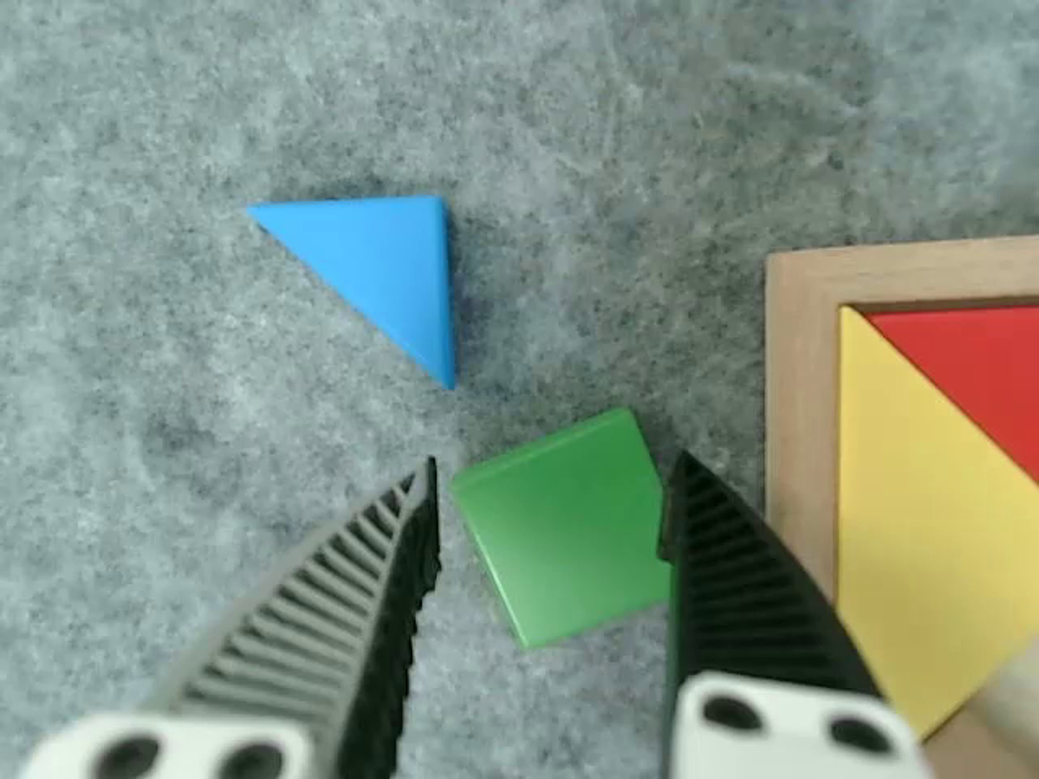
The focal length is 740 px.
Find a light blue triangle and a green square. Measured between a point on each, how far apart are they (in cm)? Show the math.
Light blue triangle: at (377, 276), depth ~ 11.7 cm
Green square: at (565, 547), depth ~ 12.4 cm
Difference in the image plane ~ 5.4 cm
Depth difference = 12.4 - 11.7 = 0.7 cm
Straight-line distance = sqrt(difference in the image plane**2 + depth difference**2) = sqrt(5.4**2 + 0.7**2) = 5.4 cm
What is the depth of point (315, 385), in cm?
13.3
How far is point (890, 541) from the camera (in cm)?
11.7
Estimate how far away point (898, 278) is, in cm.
11.1
